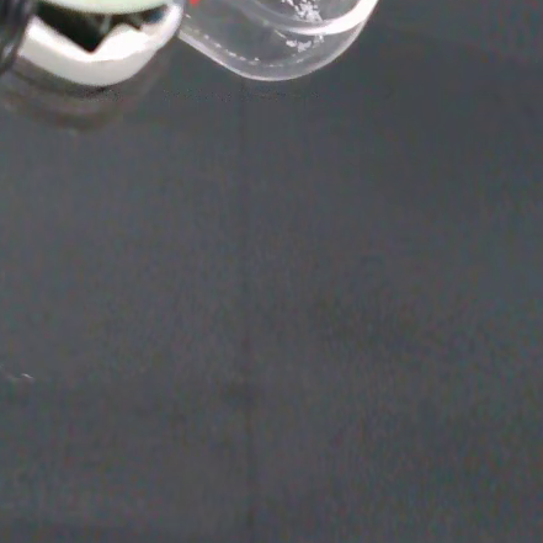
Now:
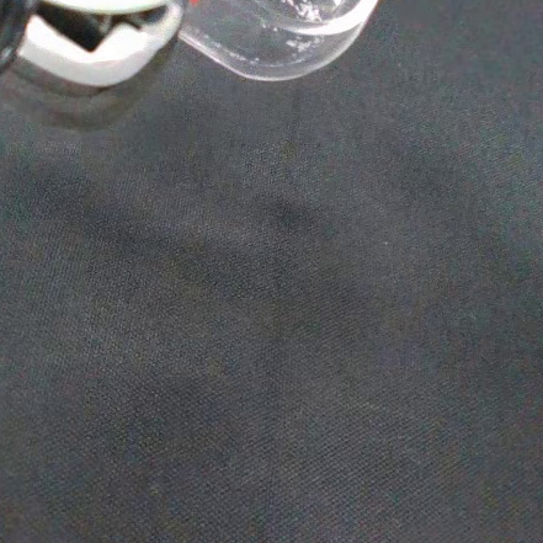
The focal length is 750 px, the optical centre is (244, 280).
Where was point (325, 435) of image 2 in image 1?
[275, 375]
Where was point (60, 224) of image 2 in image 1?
[149, 292]
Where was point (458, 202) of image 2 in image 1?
[328, 275]
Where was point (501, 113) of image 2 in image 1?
[347, 232]
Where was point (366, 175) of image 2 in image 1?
[284, 264]
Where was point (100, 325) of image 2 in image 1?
[174, 334]
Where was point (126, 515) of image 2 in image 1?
[196, 406]
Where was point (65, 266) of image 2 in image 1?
[155, 310]
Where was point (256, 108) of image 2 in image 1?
[230, 235]
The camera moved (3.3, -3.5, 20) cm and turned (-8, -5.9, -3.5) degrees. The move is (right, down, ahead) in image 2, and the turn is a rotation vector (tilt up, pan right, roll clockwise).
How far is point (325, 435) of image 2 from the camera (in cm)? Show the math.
In image 1: (275, 375)
Lens distortion: small
Without the rotation = (275, 375) rotated by (8, 5.9, 3.5) degrees = (350, 274)
Disparity in y = 274 - 435 = -161 px
Pixels from centre = 274 - 280 = -6 px
Depth = (focal length * move down - pixels from centre * move ahead) / disparity = (750 * (-3.5) - (-6) * 20) / (-161) = (-2625 - (-120)) / (-161) = -2505 / (-161) = 15.6 cm
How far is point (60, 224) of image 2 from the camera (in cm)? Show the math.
In image 1: (149, 292)
Lens distortion: small
Without the rotation = (149, 292) rotated by (8, 5.9, 3.5) degrees = (229, 184)
Disparity in x = 229 - 60 = 169 px
Pixels from centre = 229 - 244 = -15 px
Depth = (focal length * move right - pixels from centre * move ahead) / disparity = (750 * 3.3 - (-15) * 20) / 169 = (2475 - (-300)) / 169 = 2775 / 169 = 16.4 cm
